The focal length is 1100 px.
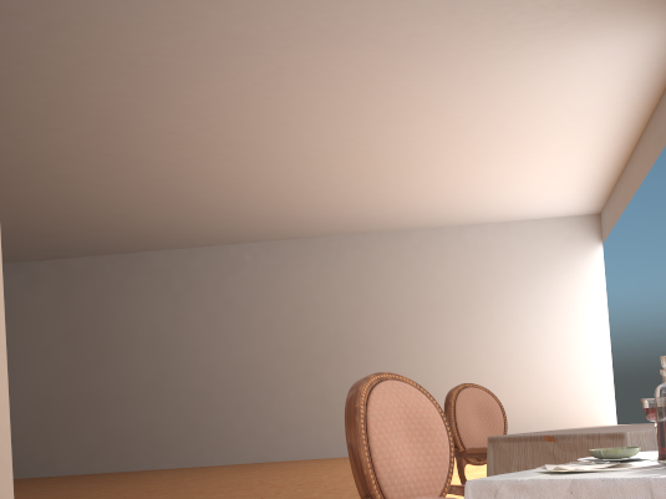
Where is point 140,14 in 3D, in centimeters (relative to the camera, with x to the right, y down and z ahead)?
(-148, -181, 884)

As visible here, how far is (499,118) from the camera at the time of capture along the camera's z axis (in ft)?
41.2

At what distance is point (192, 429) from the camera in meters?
20.1

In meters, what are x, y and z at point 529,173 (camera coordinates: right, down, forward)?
(2.79, -1.07, 15.66)

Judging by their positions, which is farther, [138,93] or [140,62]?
[138,93]

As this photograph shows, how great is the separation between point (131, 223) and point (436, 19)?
31.0 ft

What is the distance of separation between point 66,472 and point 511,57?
1325 cm

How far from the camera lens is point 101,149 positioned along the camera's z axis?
13.0 meters

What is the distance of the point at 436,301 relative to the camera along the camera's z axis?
64.6 ft

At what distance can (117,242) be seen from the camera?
1937 centimetres

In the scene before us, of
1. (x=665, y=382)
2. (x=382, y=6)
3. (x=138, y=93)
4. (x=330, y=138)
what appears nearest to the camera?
(x=665, y=382)

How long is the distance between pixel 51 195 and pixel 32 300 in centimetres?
606

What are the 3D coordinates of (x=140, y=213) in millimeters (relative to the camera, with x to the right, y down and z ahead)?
(-2888, -528, 16903)

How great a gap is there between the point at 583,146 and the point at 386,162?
2535mm

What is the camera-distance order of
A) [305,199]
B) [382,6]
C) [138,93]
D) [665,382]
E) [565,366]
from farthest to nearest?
1. [565,366]
2. [305,199]
3. [138,93]
4. [382,6]
5. [665,382]

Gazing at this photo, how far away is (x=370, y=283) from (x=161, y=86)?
9.73 metres

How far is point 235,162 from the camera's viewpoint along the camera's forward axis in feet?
45.8

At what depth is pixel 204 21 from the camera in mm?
9064

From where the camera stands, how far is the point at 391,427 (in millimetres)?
2776

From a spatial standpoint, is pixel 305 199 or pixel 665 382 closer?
pixel 665 382

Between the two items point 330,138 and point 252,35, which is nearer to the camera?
point 252,35

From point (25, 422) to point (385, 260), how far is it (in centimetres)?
729

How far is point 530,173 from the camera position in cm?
1567
